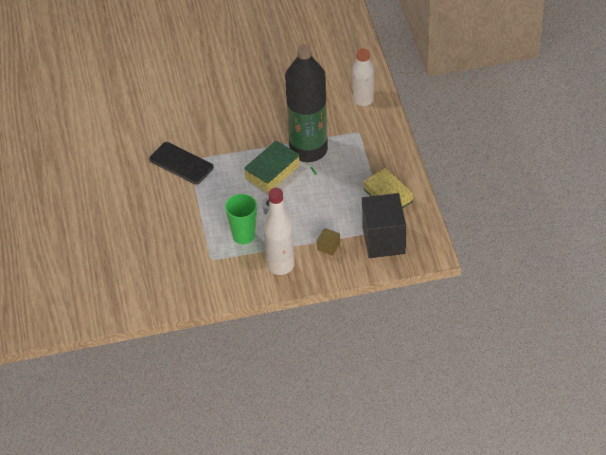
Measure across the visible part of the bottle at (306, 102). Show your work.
Actual span ≈ 8.5 cm
Edge pixels: (287, 104), (326, 102)
Apparent span = √((326 − 287)² + (104 − 102)²) = 39 px
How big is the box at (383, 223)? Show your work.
Actual span ≈ 12.9 cm
Edge pixels: (380, 196), (387, 255)
Apparent span = √((387 − 380)² + (255 − 196)²) = 59 px
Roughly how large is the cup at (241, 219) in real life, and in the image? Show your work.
Actual span ≈ 11.1 cm
Edge pixels: (241, 193), (241, 244)
Apparent span = 244 − 193 = 51 px
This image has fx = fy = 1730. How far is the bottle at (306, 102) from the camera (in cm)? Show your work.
Distance from the camera = focal length × actual span / apparent span = 1730 × 8.5 / 39 = 377.1 cm
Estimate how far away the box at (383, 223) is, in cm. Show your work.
Distance from the camera = focal length × actual span / apparent span = 1730 × 12.9 / 59 = 378.3 cm
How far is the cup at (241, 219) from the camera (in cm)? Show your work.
Distance from the camera = focal length × actual span / apparent span = 1730 × 11.1 / 51 = 376.5 cm
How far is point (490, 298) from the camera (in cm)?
478.9
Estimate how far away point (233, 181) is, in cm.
389.5
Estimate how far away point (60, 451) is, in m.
4.509
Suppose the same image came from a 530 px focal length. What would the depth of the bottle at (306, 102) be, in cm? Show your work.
Distance from the camera = focal length × actual span / apparent span = 530 × 8.5 / 39 = 115.5 cm
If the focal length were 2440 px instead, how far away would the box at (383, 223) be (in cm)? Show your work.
Distance from the camera = focal length × actual span / apparent span = 2440 × 12.9 / 59 = 533.5 cm
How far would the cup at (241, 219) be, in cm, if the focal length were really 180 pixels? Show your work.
Distance from the camera = focal length × actual span / apparent span = 180 × 11.1 / 51 = 39.2 cm
